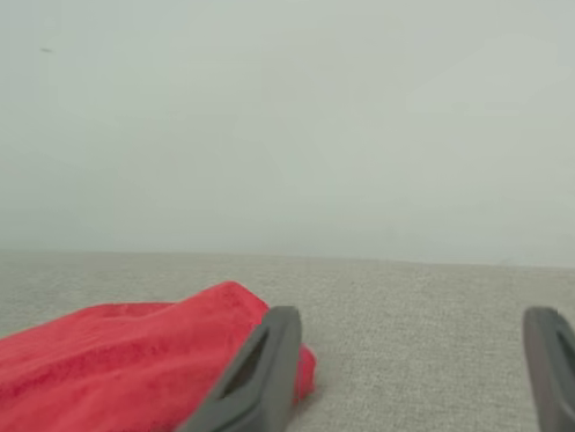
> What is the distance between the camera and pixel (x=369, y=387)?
11.5 inches.
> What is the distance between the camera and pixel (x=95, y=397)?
9.4 inches.
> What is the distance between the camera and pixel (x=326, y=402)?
11.3 inches.
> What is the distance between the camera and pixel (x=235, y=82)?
25.8 inches.
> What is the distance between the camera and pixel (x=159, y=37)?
26.4 inches.
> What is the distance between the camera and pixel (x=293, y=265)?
18.6 inches.
